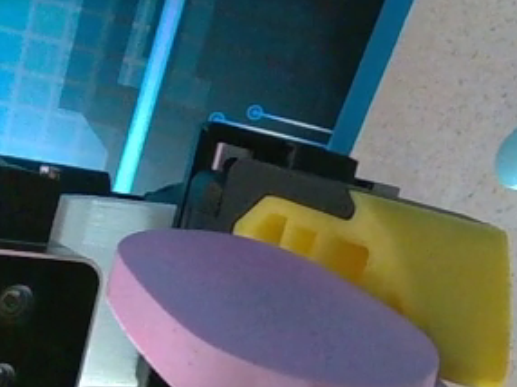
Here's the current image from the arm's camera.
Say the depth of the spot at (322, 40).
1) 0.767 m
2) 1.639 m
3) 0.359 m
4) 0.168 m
1
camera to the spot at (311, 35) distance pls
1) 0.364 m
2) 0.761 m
2
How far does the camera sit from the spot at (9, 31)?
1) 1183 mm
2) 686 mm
2
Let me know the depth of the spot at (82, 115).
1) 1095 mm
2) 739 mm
2
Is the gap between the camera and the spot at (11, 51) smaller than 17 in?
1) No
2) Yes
1
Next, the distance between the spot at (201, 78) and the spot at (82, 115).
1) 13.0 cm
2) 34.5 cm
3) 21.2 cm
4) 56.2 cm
1
